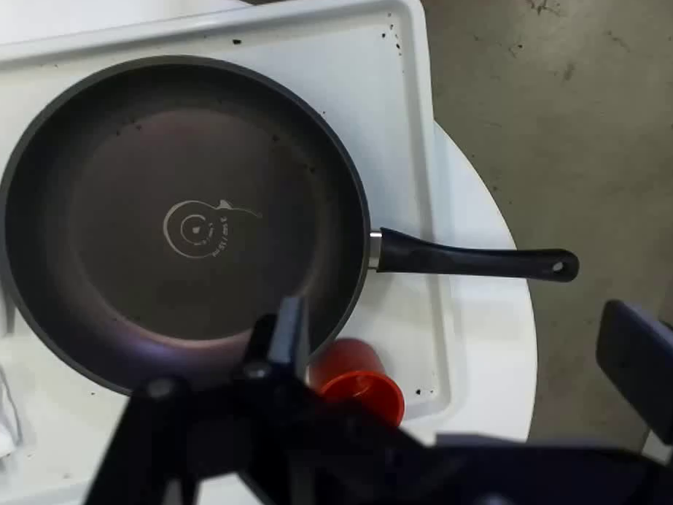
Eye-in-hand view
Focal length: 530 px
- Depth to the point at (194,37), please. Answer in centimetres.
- 46.3 centimetres
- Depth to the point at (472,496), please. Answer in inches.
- 2.9 inches
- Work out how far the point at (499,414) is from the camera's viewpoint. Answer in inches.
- 24.9 inches
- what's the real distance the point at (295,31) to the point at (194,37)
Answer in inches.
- 3.4 inches
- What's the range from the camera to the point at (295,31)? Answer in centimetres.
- 47.3 centimetres
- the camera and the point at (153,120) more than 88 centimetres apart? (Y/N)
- N
